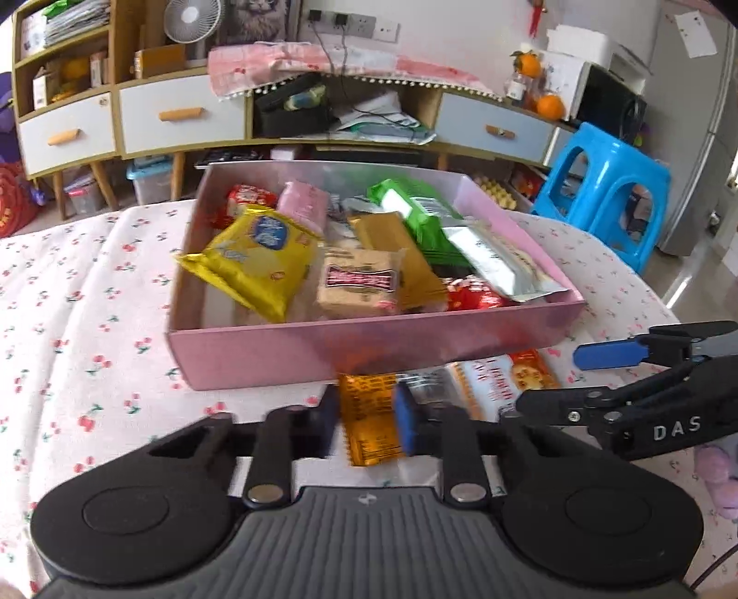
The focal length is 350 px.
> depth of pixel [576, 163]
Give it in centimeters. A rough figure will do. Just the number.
105
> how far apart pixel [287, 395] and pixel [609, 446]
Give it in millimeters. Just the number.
149
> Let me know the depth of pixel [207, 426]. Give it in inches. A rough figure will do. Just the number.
3
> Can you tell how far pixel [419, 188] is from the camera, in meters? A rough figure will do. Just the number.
0.27
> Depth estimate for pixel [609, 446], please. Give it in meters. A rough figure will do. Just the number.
0.10
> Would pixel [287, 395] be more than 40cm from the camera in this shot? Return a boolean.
False
